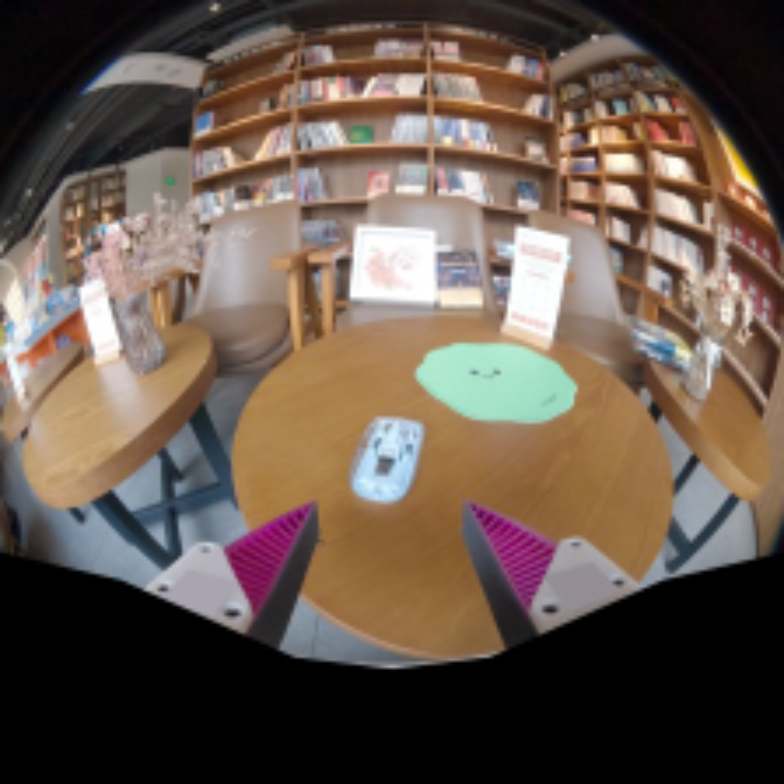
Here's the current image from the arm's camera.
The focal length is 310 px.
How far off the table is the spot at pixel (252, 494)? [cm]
0.0 cm
